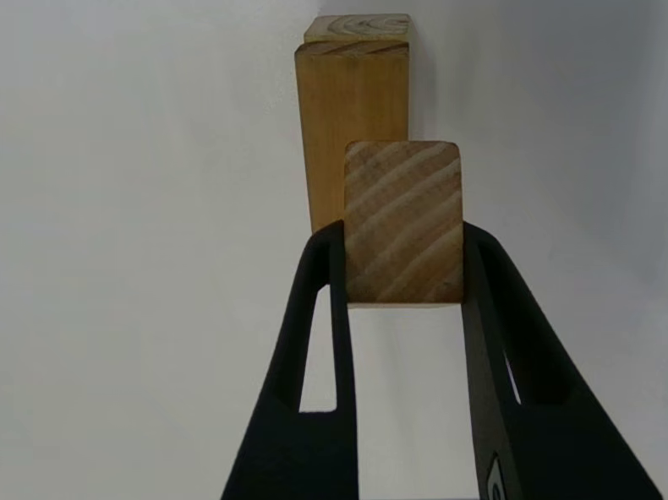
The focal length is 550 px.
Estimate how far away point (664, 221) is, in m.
0.21
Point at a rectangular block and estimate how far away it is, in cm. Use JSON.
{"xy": [351, 122], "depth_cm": 14.6}
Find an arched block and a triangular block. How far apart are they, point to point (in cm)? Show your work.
Arched block: pixel (358, 27), depth ~ 15.7 cm
Triangular block: pixel (403, 220), depth ~ 11.3 cm
Gap in the image plane ~ 6.0 cm
Depth gap = 15.7 - 11.3 = 4.4 cm
Straight-line distance = sqrt(gap in the image plane**2 + depth gap**2) = sqrt(6.0**2 + 4.4**2) = 7.4 cm
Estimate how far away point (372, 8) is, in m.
0.17
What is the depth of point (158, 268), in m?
0.24
